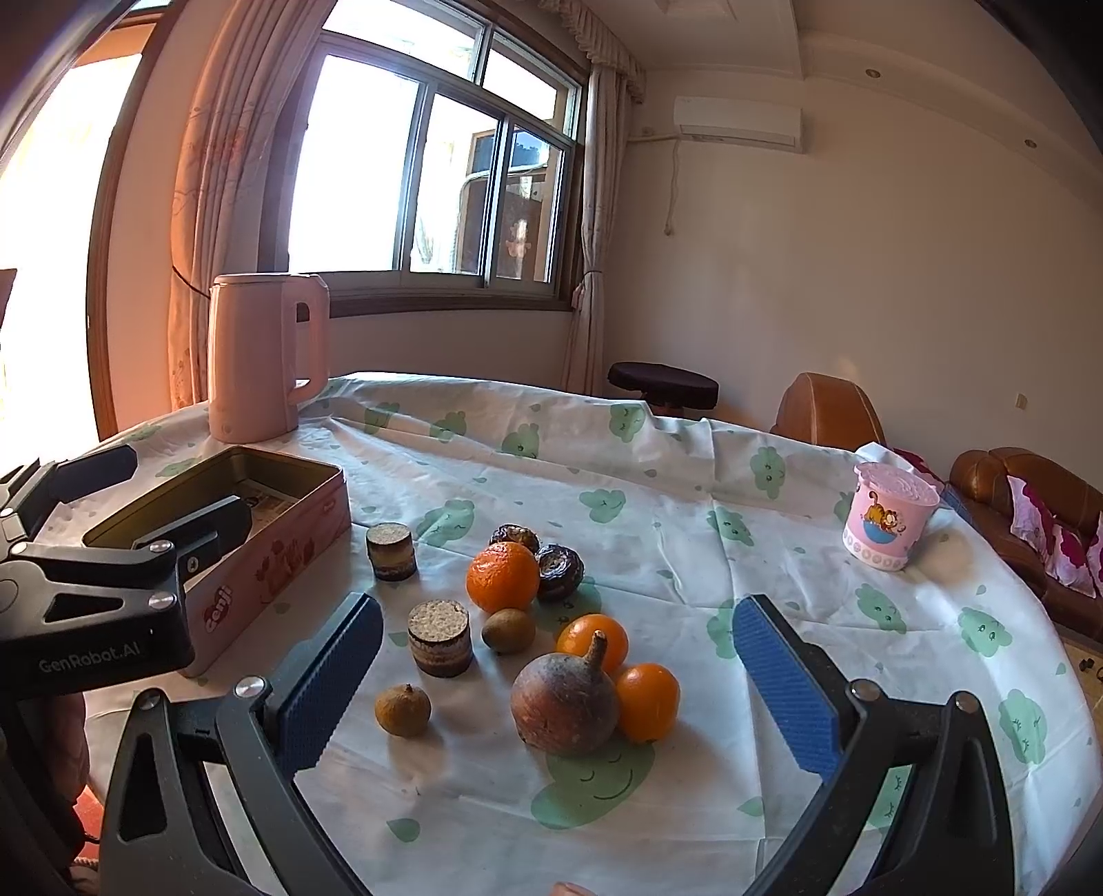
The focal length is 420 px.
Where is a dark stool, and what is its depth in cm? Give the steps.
Position in the image: (672, 390)
Edges: (608, 375), (716, 403)
Span in the image = √((716 - 608)² + (403 - 375)²) = 112 px
Physical span ≈ 58.5 cm
Depth = focal length × physical span / span in the image = 420 × 58.5 / 112 = 219.4 cm
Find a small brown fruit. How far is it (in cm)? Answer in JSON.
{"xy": [404, 707], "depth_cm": 15.9}
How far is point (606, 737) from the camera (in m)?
0.156
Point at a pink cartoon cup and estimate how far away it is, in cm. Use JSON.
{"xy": [894, 505], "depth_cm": 30.4}
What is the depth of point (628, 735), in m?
0.172
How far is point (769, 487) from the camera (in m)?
0.429
